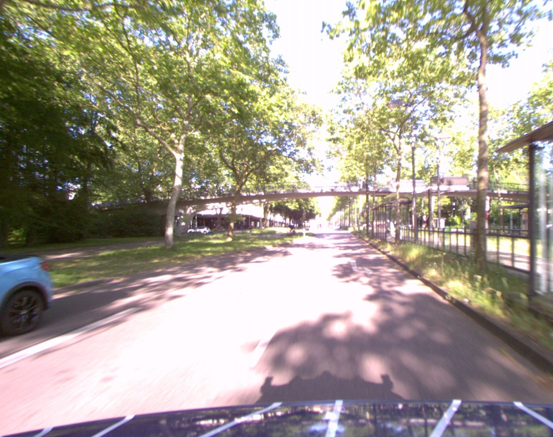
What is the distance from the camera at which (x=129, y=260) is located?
17.1 m

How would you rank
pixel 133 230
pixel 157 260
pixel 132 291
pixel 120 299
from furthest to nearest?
pixel 133 230, pixel 157 260, pixel 132 291, pixel 120 299

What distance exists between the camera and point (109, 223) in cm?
3814

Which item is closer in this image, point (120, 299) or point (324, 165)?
point (120, 299)

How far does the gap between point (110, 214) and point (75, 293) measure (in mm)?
37268

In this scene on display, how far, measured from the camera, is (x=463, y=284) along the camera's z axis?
623cm

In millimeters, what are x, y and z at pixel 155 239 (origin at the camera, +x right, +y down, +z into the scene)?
(-10742, 1999, 35281)

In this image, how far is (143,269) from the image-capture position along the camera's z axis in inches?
583

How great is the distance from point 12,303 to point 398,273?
9083 mm

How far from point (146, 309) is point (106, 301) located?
175cm

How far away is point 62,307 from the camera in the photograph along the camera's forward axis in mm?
8722

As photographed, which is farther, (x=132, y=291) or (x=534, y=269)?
(x=132, y=291)

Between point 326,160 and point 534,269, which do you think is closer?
point 534,269

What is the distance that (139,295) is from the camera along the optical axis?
9712 millimetres

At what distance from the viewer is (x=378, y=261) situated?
14.3 metres

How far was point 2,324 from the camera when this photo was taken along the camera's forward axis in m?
5.75

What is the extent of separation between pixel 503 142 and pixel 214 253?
2404 centimetres

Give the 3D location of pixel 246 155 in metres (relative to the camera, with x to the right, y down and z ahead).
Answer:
(-1.92, -4.70, 27.35)

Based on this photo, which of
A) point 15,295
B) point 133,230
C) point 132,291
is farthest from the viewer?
point 133,230

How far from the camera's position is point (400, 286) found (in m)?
8.50

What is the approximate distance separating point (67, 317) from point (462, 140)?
3115cm

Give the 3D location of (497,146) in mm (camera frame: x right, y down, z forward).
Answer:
(19846, -6479, 28114)

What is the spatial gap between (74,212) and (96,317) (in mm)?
19204
